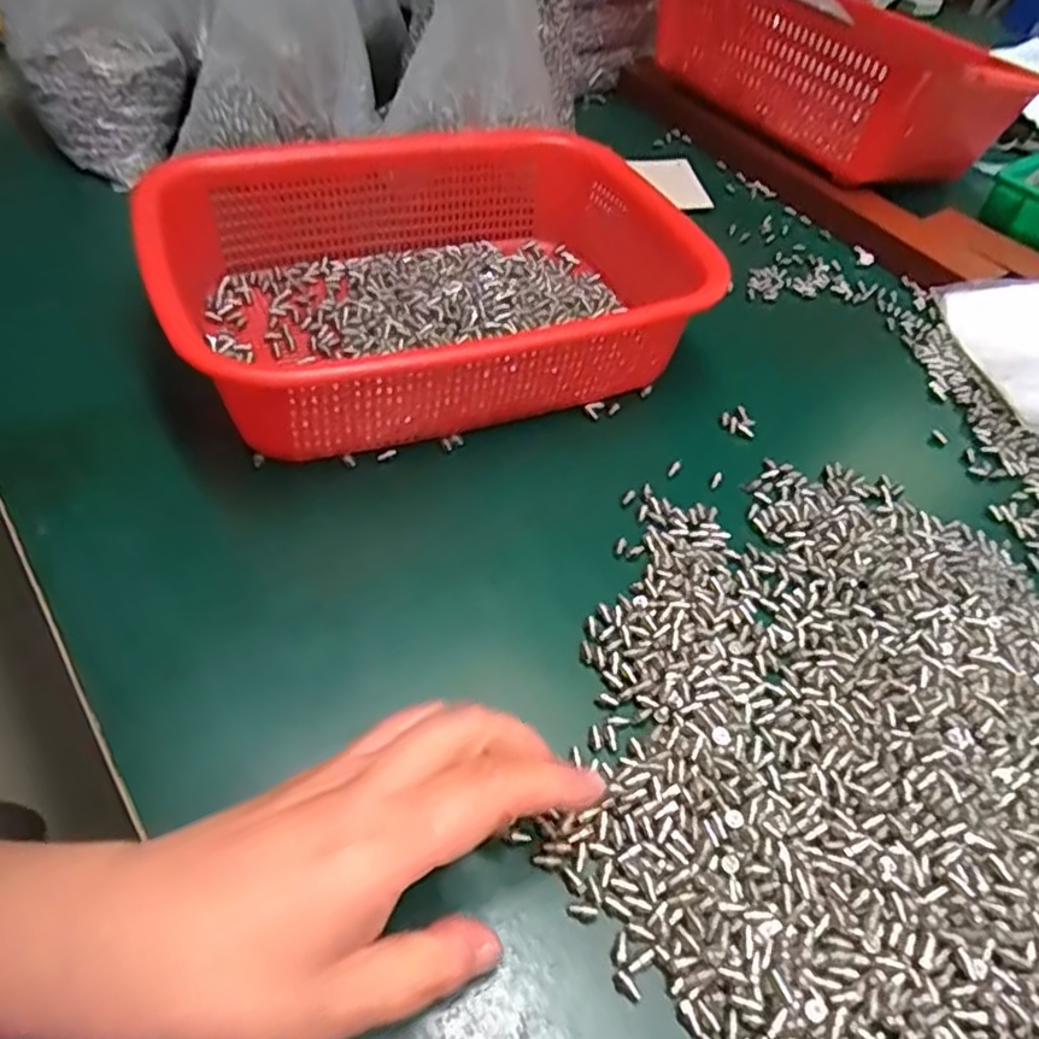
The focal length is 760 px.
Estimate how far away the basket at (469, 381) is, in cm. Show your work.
Opposite edges: (156, 319), (720, 248)
Physical size ≈ 32.0 cm
Size in pixels = √((720 − 156)² + (319 − 248)²) = 568 px
Distance from the camera = focal length × physical size ÷ size in pixels = 760 × 32.0 ÷ 568 = 42.8 cm
